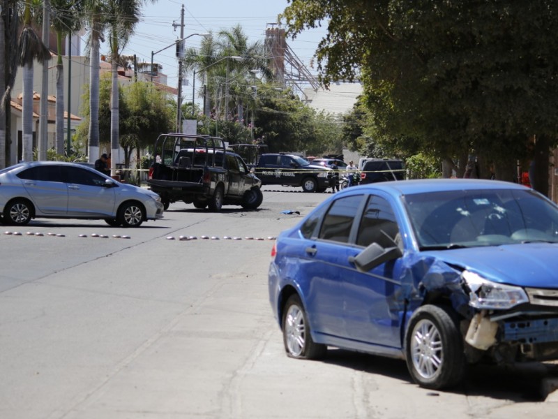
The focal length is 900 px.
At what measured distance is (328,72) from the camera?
18.8 meters

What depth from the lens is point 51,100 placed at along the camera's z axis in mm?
67688

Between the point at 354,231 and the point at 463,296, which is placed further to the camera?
the point at 354,231

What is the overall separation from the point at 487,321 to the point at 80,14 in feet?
148

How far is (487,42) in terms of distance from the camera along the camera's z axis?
15.0 meters

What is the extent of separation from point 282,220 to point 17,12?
55.8 ft

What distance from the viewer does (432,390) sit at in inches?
272

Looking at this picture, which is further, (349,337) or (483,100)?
(483,100)

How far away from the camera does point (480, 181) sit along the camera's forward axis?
8.03m

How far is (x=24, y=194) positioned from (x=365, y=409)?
18362 millimetres

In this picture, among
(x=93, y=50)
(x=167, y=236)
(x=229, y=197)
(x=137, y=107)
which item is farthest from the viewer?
(x=137, y=107)

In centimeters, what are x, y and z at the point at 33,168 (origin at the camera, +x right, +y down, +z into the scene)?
(-644, -107, 2369)

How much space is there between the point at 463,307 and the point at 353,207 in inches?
68.1

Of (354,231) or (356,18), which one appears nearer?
(354,231)

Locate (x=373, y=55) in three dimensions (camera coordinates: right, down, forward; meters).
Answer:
(1.81, -2.94, 17.25)

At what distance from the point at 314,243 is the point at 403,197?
1.13 meters

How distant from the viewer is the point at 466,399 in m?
6.76

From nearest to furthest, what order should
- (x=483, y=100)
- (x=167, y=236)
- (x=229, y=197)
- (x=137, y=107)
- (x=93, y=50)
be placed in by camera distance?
(x=483, y=100), (x=167, y=236), (x=229, y=197), (x=93, y=50), (x=137, y=107)

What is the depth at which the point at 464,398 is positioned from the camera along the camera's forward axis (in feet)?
22.2

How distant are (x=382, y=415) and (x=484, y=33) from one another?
32.0ft

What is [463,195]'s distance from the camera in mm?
7668

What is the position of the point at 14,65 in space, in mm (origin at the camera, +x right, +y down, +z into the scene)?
(-11184, -6102, 38219)

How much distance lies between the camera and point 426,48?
625 inches
